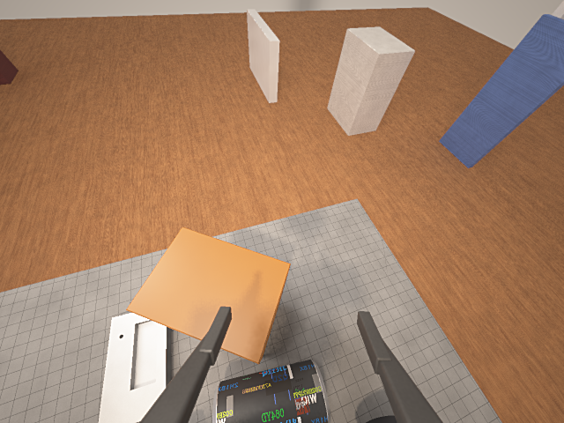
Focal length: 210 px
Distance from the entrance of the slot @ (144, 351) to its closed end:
1.0 cm
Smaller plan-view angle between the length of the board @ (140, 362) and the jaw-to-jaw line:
72 deg
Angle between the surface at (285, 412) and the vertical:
82 deg
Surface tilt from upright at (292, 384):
60 deg
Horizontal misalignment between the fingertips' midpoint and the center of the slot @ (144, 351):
17.2 cm
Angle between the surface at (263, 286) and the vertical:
90 deg
